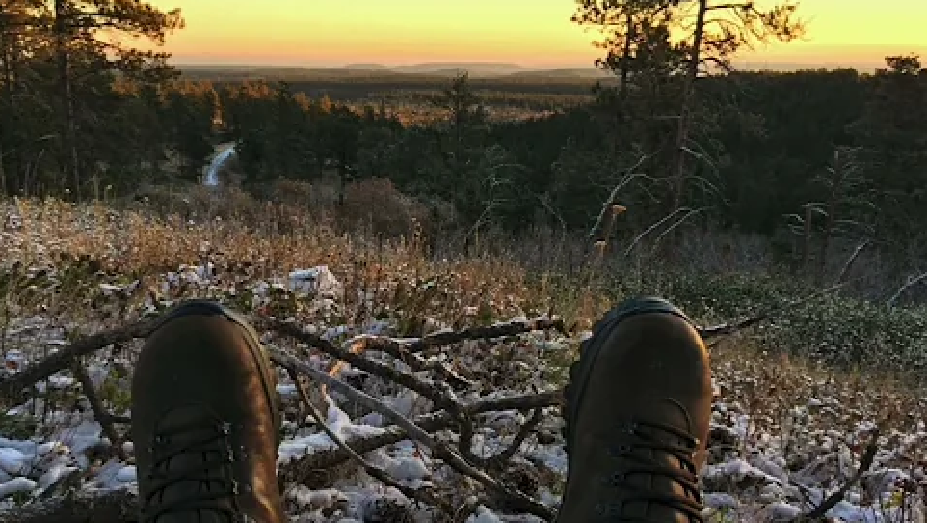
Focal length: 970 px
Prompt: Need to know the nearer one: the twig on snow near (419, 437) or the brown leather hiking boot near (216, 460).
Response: Closer: the brown leather hiking boot

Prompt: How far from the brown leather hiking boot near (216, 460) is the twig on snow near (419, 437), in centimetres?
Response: My estimate is 20.7 cm.

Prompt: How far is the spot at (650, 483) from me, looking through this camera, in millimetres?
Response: Close to 789 mm.

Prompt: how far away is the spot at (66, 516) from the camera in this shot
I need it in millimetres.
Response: I'd estimate 816 mm.

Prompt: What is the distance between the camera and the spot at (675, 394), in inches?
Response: 34.2 in, roughly.

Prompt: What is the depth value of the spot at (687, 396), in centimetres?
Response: 87.3 cm, roughly.

